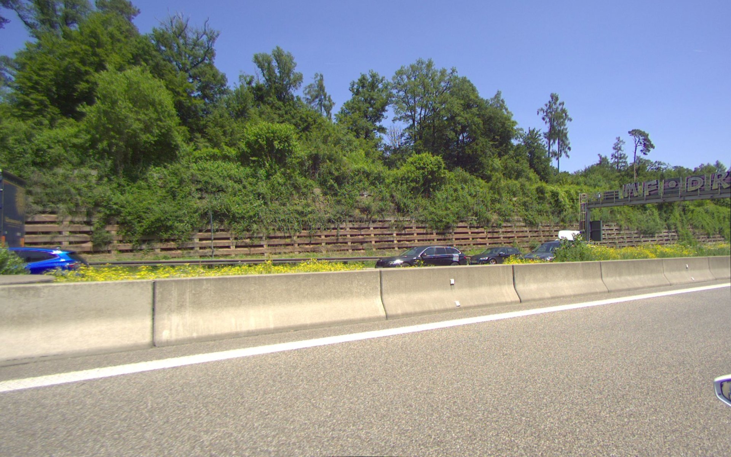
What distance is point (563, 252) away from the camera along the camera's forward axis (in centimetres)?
1255

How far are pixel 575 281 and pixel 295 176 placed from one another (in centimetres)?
2462

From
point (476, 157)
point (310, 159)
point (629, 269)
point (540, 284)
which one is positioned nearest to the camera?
point (540, 284)

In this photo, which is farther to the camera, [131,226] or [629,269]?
[131,226]

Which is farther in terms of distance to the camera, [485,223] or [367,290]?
[485,223]

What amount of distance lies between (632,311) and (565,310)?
1318 mm

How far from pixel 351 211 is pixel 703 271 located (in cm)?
2380

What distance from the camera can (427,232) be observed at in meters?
36.7

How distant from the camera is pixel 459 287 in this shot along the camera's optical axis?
7.58 metres

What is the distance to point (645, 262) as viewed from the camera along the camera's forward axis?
11.6m

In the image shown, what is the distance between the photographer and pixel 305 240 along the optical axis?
3038 cm

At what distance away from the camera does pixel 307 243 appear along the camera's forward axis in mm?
30327

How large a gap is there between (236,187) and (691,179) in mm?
42956

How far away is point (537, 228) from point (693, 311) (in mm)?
40591

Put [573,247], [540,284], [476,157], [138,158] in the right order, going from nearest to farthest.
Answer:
[540,284] < [573,247] < [138,158] < [476,157]

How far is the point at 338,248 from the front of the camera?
31.8m

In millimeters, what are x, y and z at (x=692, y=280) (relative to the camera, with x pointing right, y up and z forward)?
(10605, -1536, 12257)

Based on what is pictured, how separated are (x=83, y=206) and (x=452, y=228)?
1202 inches

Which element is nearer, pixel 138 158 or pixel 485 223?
pixel 138 158

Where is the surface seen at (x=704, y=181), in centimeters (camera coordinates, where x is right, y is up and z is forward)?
(3236, 458, 3604)

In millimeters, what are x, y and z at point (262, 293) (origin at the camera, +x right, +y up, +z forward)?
(-1594, -901, 5637)

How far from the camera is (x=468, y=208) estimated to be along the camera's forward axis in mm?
40709

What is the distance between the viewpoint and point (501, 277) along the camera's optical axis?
822cm
